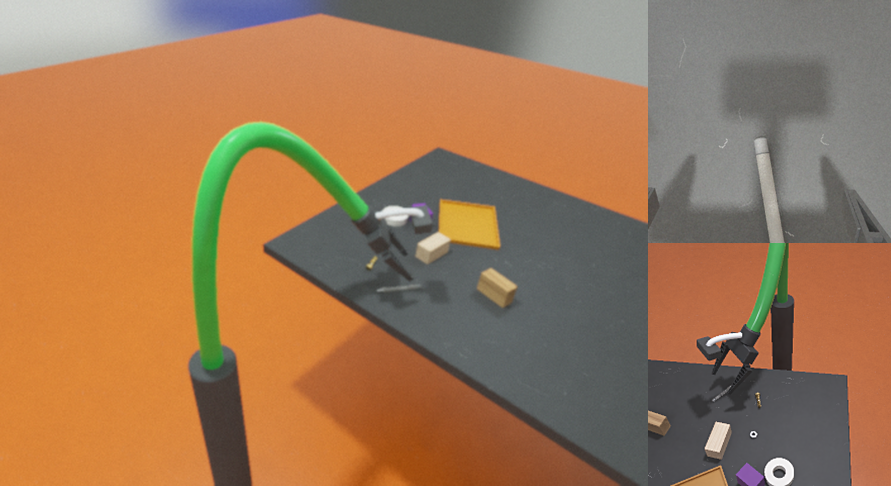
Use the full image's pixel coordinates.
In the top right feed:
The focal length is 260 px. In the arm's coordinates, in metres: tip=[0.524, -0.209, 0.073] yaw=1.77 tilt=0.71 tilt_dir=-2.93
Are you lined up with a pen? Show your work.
Pen: pixel (768, 191)
Where the gripper would land, going straight down: (757, 191)
Gap right in the image ≈ 0.007 m
Gap up in the image ≈ 0.001 m
Image right, in the arm's axes = (cos(yaw), sin(yaw)) = (cos(1.77), sin(1.77)) = (-0.198, 0.980)
Image up, in the arm's axes = (-sin(yaw), cos(yaw)) = (-0.980, -0.198)
Move = gap right × image right + gap up × image up = 0.007 × (-0.198, 0.980) + 0.001 × (-0.980, -0.198) = (-0.002, 0.007) m
New position = tip + move = (0.524, -0.209) + (-0.002, 0.007) = (0.522, -0.202) m
Length of the move = √((-0.002)² + 0.007²) = 0.007 m
Lined up (within 0.02 m)? 0.007 < 0.02, so yes
